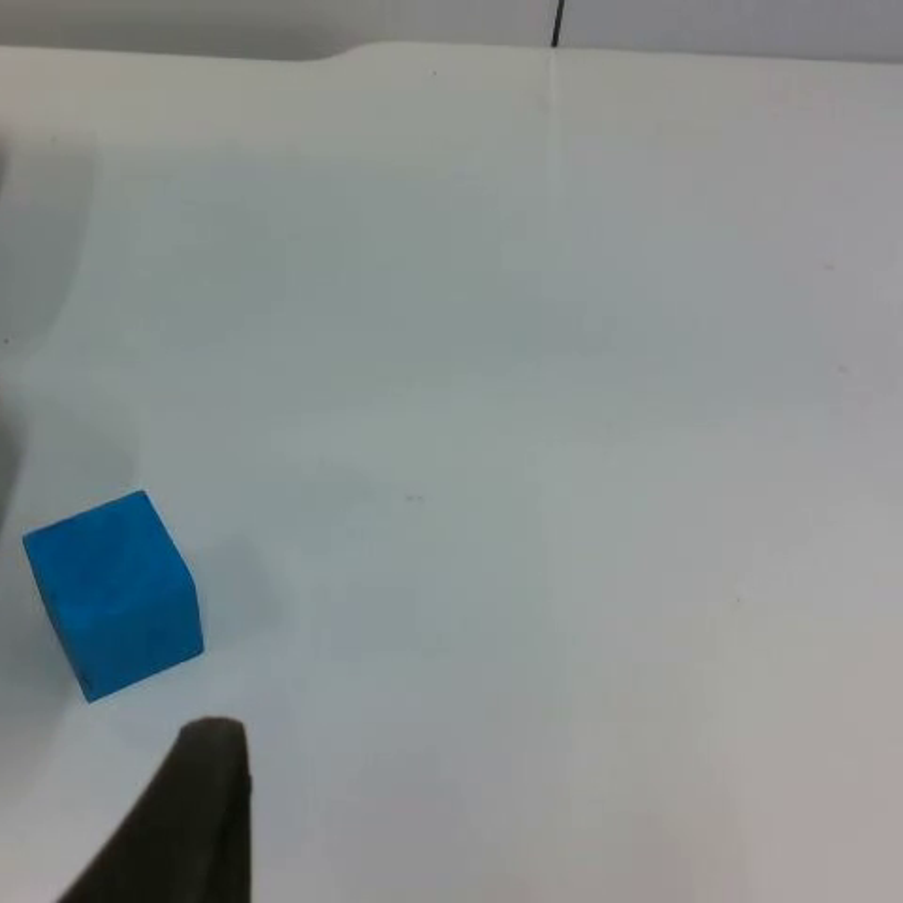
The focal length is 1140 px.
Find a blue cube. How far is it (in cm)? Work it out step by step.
Location: (115, 593)
Edge pixels: (84, 512), (154, 674)
Apparent size = √((154 − 84)² + (674 − 512)²) = 176 px
Physical size ≈ 6.8 cm
Distance = focal length × physical size / apparent size = 1140 × 6.8 / 176 = 44.0 cm
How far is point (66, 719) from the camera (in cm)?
43.0
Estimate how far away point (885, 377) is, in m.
0.539
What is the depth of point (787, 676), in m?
0.439
